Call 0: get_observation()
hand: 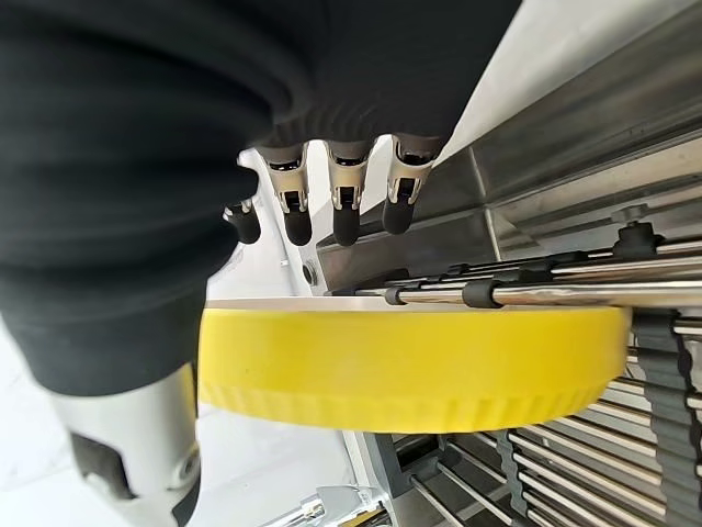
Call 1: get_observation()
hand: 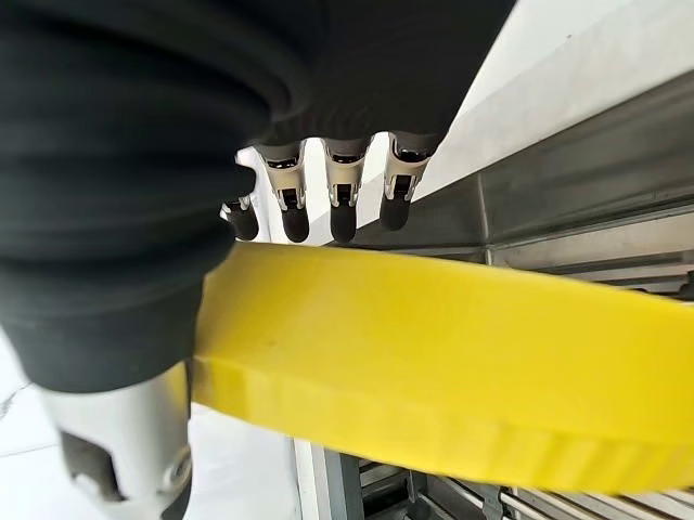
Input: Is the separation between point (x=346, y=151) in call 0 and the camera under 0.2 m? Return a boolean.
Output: true
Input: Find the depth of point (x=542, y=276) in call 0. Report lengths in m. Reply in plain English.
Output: Point (x=542, y=276) in call 0 appears at a camera distance of 0.150 m.
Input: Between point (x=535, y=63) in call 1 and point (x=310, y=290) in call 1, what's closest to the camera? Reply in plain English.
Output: Of point (x=535, y=63) in call 1 and point (x=310, y=290) in call 1, the lower depth value goes to point (x=310, y=290) in call 1.
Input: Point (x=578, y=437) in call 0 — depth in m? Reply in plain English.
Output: From where the picture was taken, point (x=578, y=437) in call 0 is about 0.226 m away.
